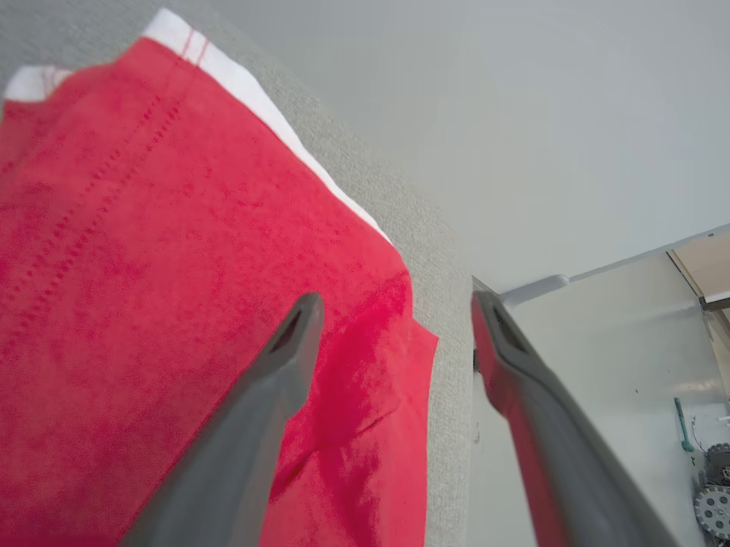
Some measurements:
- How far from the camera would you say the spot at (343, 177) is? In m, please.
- 0.260m
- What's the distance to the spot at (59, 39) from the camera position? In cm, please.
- 16.4cm
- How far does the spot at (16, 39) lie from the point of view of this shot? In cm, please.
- 15.2cm
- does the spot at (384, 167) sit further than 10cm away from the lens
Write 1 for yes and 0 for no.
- 1
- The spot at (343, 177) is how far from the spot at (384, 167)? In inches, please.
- 2.1in
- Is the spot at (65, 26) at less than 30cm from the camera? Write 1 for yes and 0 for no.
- 1
